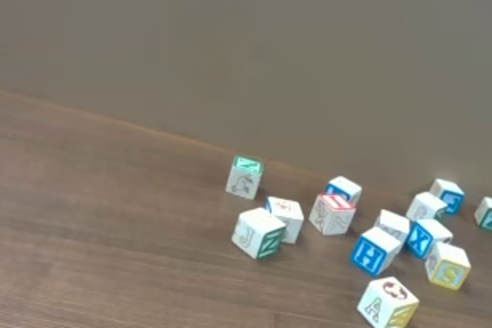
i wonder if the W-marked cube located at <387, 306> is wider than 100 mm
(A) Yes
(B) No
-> B
